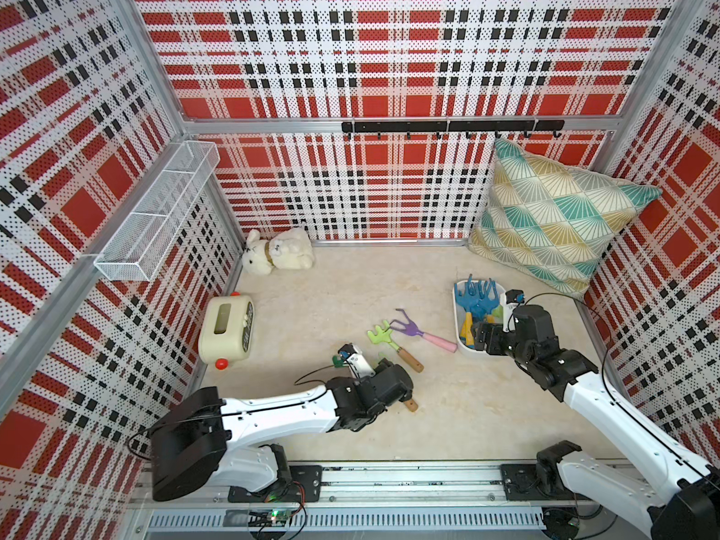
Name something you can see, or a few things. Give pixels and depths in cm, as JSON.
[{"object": "white plush bunny toy", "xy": [292, 248], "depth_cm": 106.7}, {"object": "teal yellow patterned pillow", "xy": [546, 222], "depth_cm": 93.6}, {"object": "white wire mesh shelf", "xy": [135, 251], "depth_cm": 69.9}, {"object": "black hook rail", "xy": [526, 126], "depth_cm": 90.6}, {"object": "cream toy clock radio", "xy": [226, 327], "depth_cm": 90.0}]
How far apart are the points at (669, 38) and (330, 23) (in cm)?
76.4
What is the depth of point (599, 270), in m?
1.052
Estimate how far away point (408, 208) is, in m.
1.201
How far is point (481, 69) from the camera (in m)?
0.827
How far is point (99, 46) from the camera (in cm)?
67.1
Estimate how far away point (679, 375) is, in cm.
76.7
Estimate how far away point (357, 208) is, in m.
1.189
